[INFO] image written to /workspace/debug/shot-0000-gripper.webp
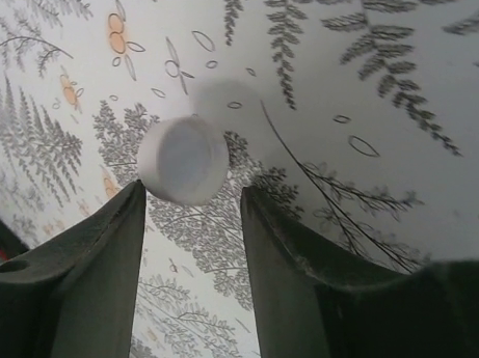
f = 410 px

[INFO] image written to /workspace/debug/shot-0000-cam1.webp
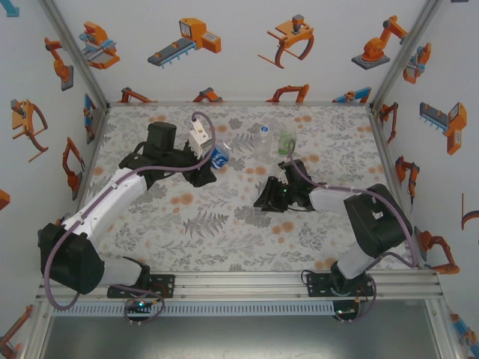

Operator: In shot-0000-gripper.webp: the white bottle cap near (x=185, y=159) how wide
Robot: 32 millimeters
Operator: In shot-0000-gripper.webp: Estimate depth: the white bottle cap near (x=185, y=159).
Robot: 139 millimeters
